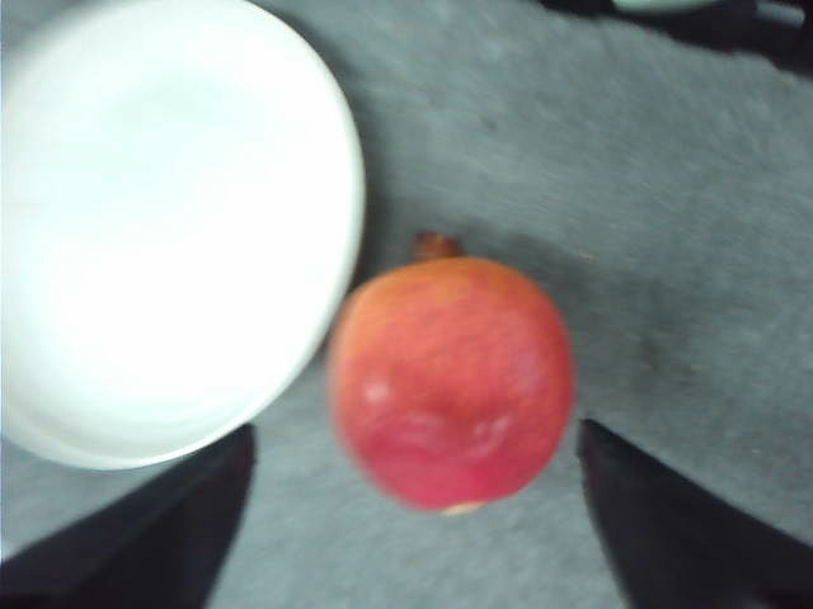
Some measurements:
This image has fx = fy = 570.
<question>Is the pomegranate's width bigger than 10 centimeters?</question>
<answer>no</answer>
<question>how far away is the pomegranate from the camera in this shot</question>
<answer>15.3 centimeters</answer>
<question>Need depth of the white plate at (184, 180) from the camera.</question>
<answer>26.3 centimeters</answer>
